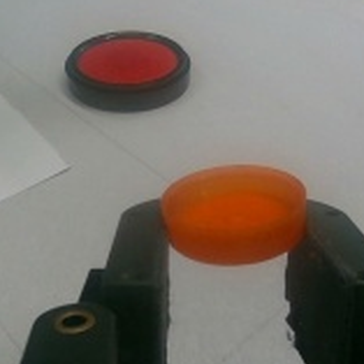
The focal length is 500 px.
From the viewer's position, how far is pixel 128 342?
0.239 feet

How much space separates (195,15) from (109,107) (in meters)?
0.131

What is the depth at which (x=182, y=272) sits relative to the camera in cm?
18.5

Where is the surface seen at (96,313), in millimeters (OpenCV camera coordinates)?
(-12, 19, 71)

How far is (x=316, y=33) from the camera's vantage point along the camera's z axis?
34.1 cm

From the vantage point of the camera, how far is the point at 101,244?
0.640ft

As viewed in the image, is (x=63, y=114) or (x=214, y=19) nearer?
(x=63, y=114)

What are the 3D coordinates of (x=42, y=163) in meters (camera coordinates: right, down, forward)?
(-0.064, -0.008, 0.232)

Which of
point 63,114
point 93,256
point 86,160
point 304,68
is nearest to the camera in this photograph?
point 93,256

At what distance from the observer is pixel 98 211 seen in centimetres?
20.9

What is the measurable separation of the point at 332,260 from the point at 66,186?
161 mm

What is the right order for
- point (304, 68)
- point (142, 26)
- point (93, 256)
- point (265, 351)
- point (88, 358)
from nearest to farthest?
point (88, 358), point (265, 351), point (93, 256), point (304, 68), point (142, 26)

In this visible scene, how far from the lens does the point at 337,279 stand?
2.95 inches

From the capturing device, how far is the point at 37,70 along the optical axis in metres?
0.298

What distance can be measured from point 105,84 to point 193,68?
0.062m

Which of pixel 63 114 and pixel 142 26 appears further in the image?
pixel 142 26

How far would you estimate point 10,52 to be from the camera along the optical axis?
0.315 m

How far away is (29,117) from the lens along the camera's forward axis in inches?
10.31

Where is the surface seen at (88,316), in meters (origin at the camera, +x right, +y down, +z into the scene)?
(-0.013, 0.019, 0.070)

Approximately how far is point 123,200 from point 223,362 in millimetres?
84

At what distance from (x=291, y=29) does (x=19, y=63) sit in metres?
0.178

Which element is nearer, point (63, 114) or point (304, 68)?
point (63, 114)

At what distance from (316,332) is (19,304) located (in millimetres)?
121
